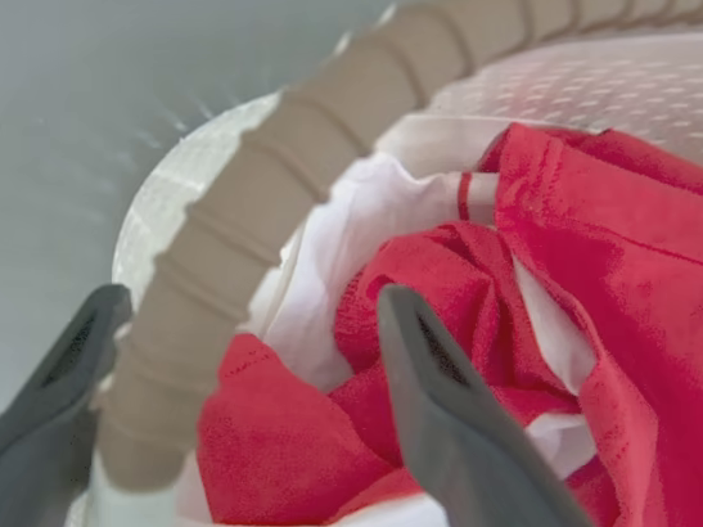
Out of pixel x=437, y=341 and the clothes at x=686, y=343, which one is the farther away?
the clothes at x=686, y=343

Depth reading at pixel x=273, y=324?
0.181 metres

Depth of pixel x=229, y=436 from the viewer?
0.169 metres

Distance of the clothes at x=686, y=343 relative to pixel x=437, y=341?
0.107 metres

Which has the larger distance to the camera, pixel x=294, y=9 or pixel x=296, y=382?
pixel x=294, y=9

